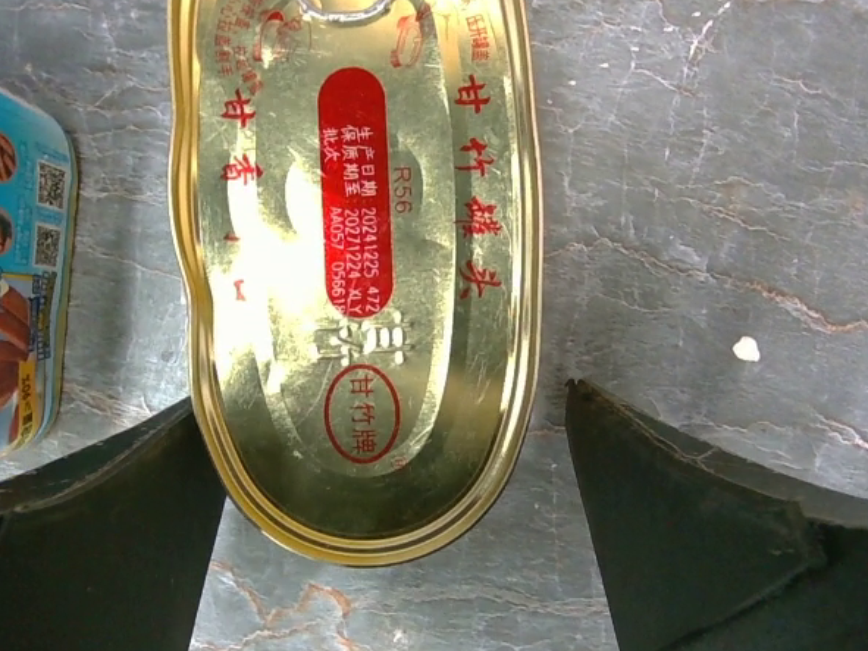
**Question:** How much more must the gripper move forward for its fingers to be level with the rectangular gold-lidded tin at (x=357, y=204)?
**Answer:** 1.0 centimeters.

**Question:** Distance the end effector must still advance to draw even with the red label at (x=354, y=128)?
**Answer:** 2.2 centimeters.

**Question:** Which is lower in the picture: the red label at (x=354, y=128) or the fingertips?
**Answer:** The fingertips.

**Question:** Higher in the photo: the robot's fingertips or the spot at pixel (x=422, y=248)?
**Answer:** The spot at pixel (x=422, y=248).

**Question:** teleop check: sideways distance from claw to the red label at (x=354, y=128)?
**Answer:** 0.9 centimeters to the left.

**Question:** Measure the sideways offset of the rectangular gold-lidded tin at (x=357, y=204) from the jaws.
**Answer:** 0.8 centimeters to the left.

